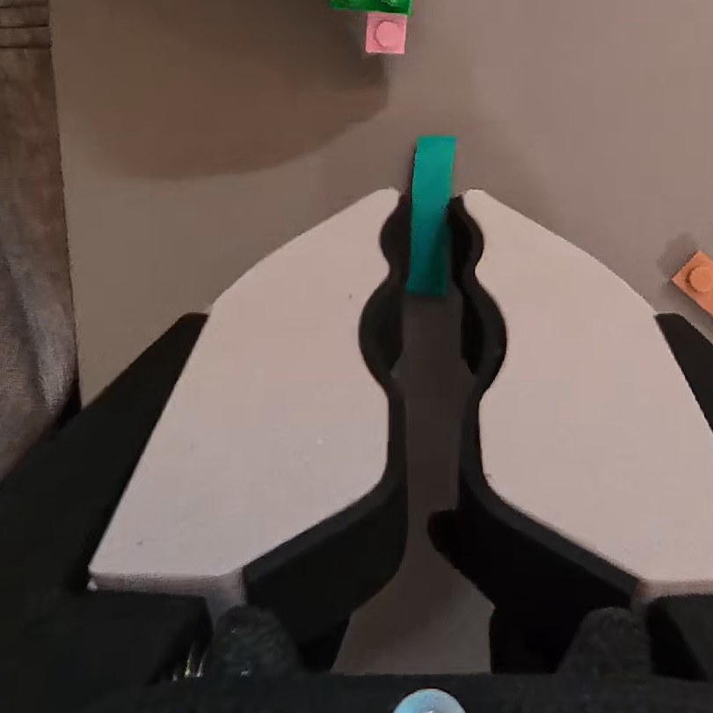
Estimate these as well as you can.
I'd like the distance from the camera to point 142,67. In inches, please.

I'd estimate 6.4 inches.

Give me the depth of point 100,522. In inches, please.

It's roughly 3.0 inches from the lens.

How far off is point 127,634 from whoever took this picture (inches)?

The depth is 2.6 inches.

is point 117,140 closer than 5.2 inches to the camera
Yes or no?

No

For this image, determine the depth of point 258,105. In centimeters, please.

The camera is 15.6 centimeters from point 258,105.

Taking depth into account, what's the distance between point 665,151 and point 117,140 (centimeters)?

I'd say 12.4 centimeters.

